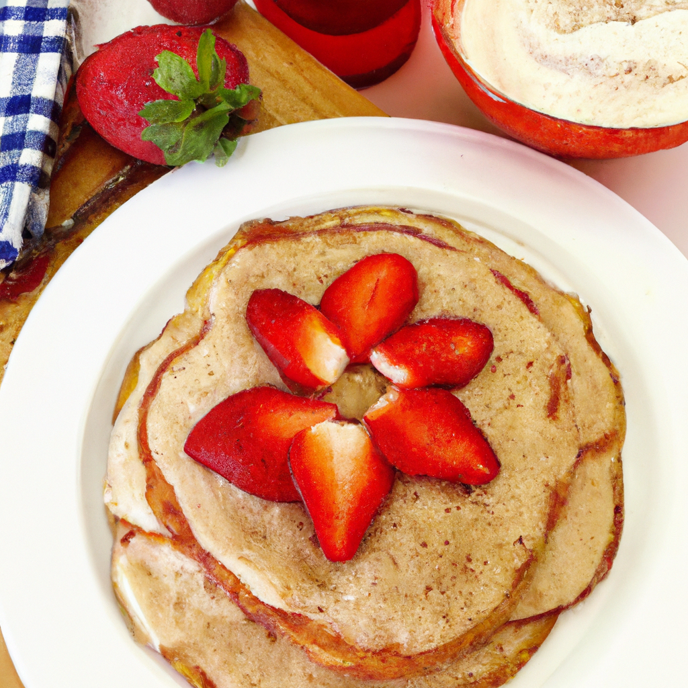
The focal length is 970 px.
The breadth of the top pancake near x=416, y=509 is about 121 millimetres.
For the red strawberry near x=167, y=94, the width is 38 millimetres.
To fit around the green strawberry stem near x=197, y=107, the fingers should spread 29 millimetres.
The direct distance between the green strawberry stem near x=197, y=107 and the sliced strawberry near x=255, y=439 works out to 92 millimetres.
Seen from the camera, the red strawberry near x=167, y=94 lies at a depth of 267 millimetres.
